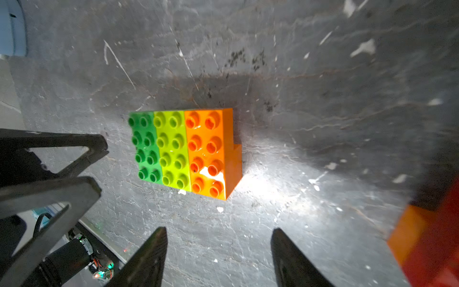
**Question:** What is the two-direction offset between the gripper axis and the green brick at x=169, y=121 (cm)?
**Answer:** 4 centimeters left and 5 centimeters up

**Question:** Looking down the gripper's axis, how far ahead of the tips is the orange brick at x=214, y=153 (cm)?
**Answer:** approximately 4 centimeters

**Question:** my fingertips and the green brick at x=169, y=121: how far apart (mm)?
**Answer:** approximately 84 millimeters

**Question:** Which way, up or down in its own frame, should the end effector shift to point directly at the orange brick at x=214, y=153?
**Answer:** up

